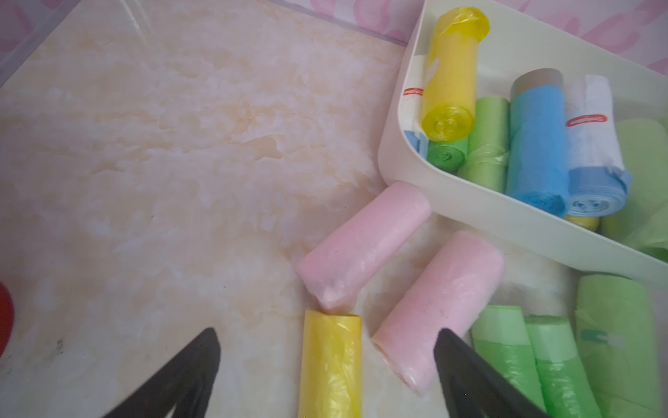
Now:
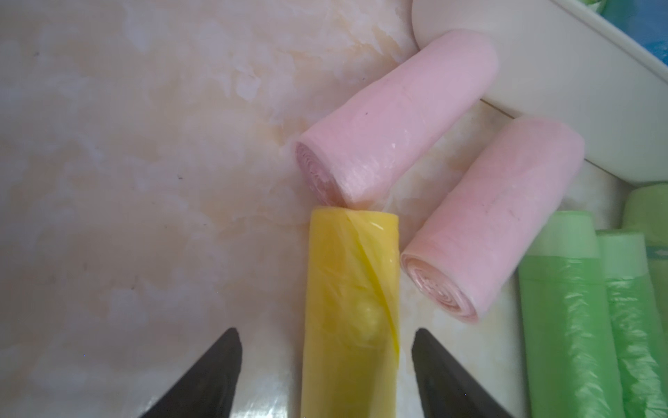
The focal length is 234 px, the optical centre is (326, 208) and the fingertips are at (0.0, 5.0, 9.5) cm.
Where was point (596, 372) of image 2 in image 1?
out of view
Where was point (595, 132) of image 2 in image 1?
[523, 239]
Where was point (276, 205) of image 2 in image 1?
[284, 302]
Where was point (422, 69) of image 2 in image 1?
[373, 217]
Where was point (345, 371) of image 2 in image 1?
out of view
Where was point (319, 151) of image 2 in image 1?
[305, 278]
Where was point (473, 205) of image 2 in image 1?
[416, 305]
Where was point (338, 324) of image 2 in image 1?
[317, 396]
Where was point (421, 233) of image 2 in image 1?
[383, 324]
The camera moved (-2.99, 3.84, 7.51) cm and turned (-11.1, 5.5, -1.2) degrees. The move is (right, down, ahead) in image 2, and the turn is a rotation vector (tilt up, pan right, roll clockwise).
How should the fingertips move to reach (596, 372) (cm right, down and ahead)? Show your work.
Same point in image 1: out of view, so can't triangulate
Depth by eye ≈ 13.4 cm
Right of the camera ≈ 15.5 cm
Down from the camera ≈ 8.8 cm
Offset = (right, down, depth) − fingertips = (15.5, 8.8, 13.4) − (0.0, 5.0, 9.5) = (15.5, 3.8, 3.9) cm
Would the fingertips close on that exact spot? no
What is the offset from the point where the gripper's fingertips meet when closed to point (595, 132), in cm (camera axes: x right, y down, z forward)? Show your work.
Same point in image 1: (523, 239)
Lens distortion: small
Corrected for the turn = (523, 239) rotated by (11.1, -5.5, 1.2) degrees = (486, 196)
Parallax in x = 486 − 595 = -109 px
Pixels from centre = 486 − 326 = 160 px
Depth = (focal length × move right − pixels from centre × move ahead) / parallax = (234 × (-2.99) − 160 × 7.51) / (-109) = (-699.66 − 1201.6) / (-109) = -1901.26 / (-109) = 17.4 cm
Right of the camera ≈ 20.1 cm
Down from the camera ≈ -5.3 cm
Offset = (right, down, depth) − fingertips = (20.1, -5.3, 17.4) − (0.0, 5.0, 9.5) = (20.1, -10.3, 7.9) cm
Would the fingertips close on that exact spot? no
